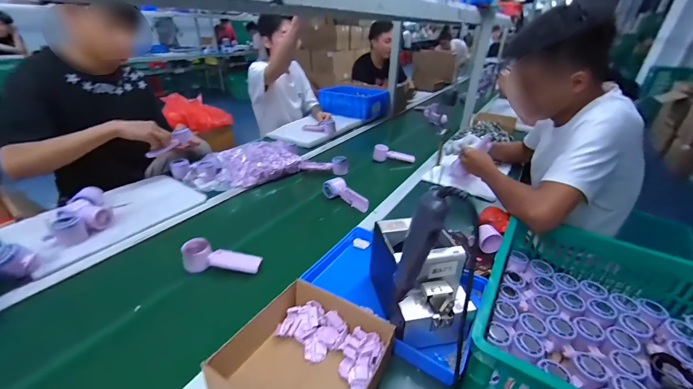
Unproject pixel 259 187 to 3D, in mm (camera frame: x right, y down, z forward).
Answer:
(-291, -24, 991)

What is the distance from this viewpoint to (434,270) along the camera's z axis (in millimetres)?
498

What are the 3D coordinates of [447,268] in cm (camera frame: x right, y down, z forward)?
(16.9, 12.4, 49.3)

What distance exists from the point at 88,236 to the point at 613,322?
1.203 metres

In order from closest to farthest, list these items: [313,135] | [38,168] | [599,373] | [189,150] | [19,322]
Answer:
[599,373] < [19,322] < [38,168] < [189,150] < [313,135]

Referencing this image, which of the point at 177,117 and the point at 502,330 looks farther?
the point at 177,117

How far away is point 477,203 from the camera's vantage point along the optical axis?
0.944 m

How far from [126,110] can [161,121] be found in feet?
0.470

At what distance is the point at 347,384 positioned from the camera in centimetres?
43.7

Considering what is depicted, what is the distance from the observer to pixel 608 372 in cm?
53.5

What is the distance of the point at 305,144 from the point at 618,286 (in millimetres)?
1120

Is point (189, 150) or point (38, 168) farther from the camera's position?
point (189, 150)

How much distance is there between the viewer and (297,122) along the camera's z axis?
1378 millimetres

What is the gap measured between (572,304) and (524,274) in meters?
0.110

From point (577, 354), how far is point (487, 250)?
0.816 feet

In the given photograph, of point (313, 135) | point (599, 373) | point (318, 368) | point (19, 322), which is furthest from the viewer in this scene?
point (313, 135)

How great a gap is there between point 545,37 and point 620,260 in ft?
1.750

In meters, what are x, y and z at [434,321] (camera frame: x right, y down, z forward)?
(0.140, 0.201, 0.467)

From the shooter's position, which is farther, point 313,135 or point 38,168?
point 313,135

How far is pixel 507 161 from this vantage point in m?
1.144

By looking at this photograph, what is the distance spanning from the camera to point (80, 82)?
915 millimetres

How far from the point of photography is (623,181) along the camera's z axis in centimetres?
72.7

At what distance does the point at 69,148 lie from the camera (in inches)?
32.67
